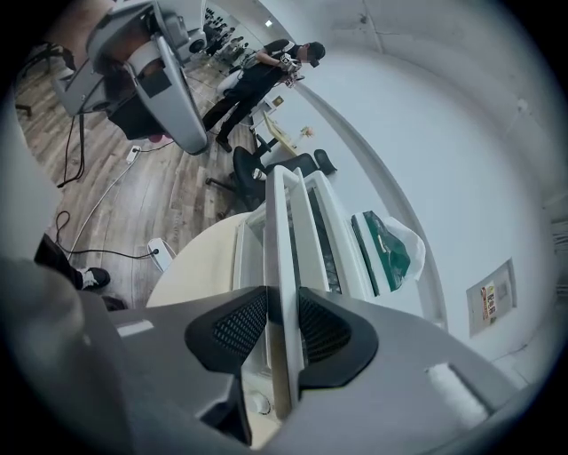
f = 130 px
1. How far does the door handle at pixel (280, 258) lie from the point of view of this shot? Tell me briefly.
Depth: 11 cm.
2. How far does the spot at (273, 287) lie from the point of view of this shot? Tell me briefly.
Depth: 10 cm.
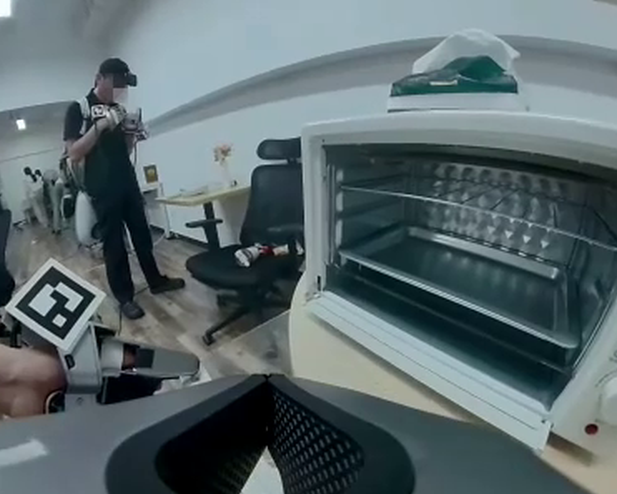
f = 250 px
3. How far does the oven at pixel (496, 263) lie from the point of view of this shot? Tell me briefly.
Depth: 36 cm.
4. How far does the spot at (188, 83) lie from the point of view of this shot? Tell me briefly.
Depth: 171 cm.
